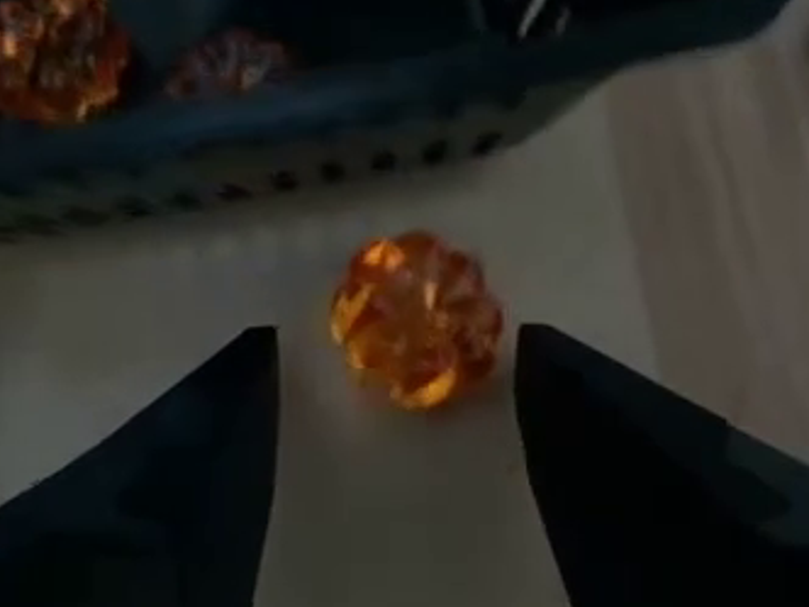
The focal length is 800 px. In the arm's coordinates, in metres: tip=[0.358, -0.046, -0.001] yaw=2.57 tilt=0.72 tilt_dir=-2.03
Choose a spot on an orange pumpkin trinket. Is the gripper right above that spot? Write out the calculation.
Orange pumpkin trinket: pixel (415, 313)
Spot straight below the gripper: (394, 362)
Offset right in the image ≈ 0.003 m
Offset up in the image ≈ 0.005 m
Image right, in the arm's axes = (cos(yaw), sin(yaw)) = (cos(2.57), sin(2.57)) = (-0.841, 0.541)
Image up, in the arm's axes = (-sin(yaw), cos(yaw)) = (-0.541, -0.841)
Move = offset right * image right + offset up * image up = 0.003 * (-0.841, 0.541) + 0.005 * (-0.541, -0.841) = (-0.005, -0.003) m
Goal = tip + move = (0.358, -0.046) + (-0.005, -0.003) = (0.353, -0.049) m
Length of the move = sqrt((-0.005)^2 + (-0.003)^2) = 0.006 m
Lined up (within 0.02 m)? 0.006 < 0.02, so yes
